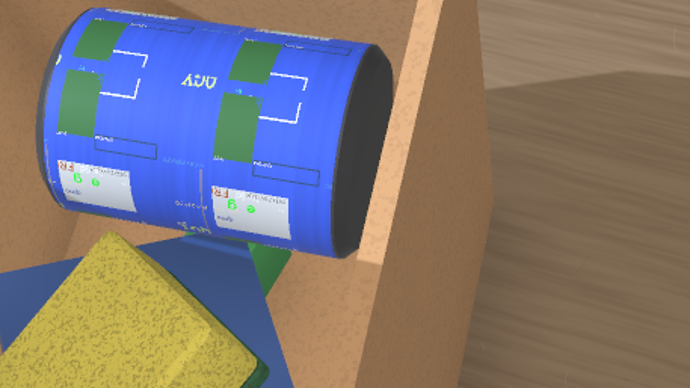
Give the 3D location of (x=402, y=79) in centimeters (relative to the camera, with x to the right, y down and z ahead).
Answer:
(1.6, -3.3, 37.8)

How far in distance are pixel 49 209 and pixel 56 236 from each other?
0.018 m

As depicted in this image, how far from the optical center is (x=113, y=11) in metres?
0.454

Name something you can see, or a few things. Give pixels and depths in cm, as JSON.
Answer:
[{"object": "can", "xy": [215, 129], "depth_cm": 41.9}]

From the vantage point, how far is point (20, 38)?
0.539 metres

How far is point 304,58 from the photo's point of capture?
16.78 inches

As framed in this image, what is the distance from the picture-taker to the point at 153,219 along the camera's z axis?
1.466 feet

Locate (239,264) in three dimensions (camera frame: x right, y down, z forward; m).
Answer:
(-0.038, 0.025, 0.467)

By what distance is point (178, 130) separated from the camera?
0.422 metres

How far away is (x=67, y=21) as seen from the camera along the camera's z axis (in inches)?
20.41

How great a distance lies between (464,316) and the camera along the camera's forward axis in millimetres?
552

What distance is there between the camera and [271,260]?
0.577 metres
